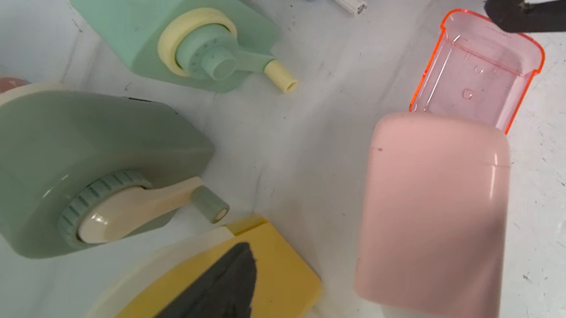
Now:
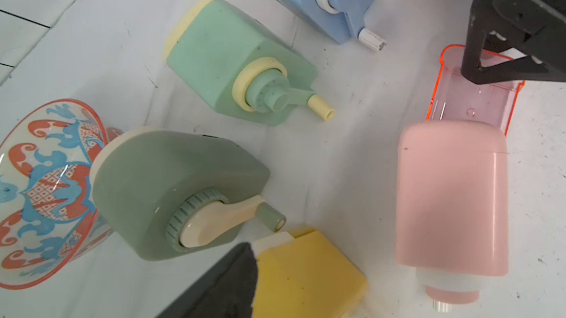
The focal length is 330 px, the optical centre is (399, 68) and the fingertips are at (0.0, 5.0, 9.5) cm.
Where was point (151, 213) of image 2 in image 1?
[37, 197]
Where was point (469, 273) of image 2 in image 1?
[448, 317]
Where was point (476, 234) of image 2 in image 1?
[463, 271]
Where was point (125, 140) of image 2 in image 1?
[6, 102]
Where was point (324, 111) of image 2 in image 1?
[285, 81]
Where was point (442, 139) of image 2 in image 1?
[427, 141]
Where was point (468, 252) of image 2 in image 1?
[450, 292]
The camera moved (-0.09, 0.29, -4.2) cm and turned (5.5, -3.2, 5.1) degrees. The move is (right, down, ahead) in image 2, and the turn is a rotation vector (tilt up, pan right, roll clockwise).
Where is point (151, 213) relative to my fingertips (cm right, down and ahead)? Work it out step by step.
Same point in image 1: (37, 197)
Lens distortion: small
Without the rotation = (37, 197) rotated by (-5.5, 3.2, -5.1) degrees = (74, 257)
Disparity in x = 74 − 151 = -77 px
Pixels from centre = 74 − 399 = -325 px
Depth = (focal length × move right − pixels from centre × move ahead) / disparity = (330 × (-0.09) − (-325) × (-4.2)) / (-77) = (-29.7 − 1365) / (-77) = -1394.7 / (-77) = 18.1 cm
Right of the camera ≈ -13.8 cm
Down from the camera ≈ 7.5 cm
Offset = (right, down, depth) − fingertips = (-13.8, 7.5, 18.1) − (0.0, 5.0, 9.5) = (-13.8, 2.5, 8.6) cm
Between the fingers? no
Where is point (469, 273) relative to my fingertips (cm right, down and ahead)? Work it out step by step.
Same point in image 1: (448, 317)
Lens distortion: small
Without the rotation = (448, 317) rotated by (-5.5, 3.2, -5.1) degrees = (498, 367)
Disparity in y = 367 − 273 = 94 px
Pixels from centre = 367 − 68 = 299 px
Depth = (focal length × move down − pixels from centre × move ahead) / disparity = (330 × 0.29 − 299 × (-4.2)) / 94 = (95.7 − (-1255.8)) / 94 = 1351.5 / 94 = 14.4 cm
Right of the camera ≈ 3.1 cm
Down from the camera ≈ 8.4 cm
Offset = (right, down, depth) − fingertips = (3.1, 8.4, 14.4) − (0.0, 5.0, 9.5) = (3.1, 3.4, 4.9) cm
Between the fingers? no
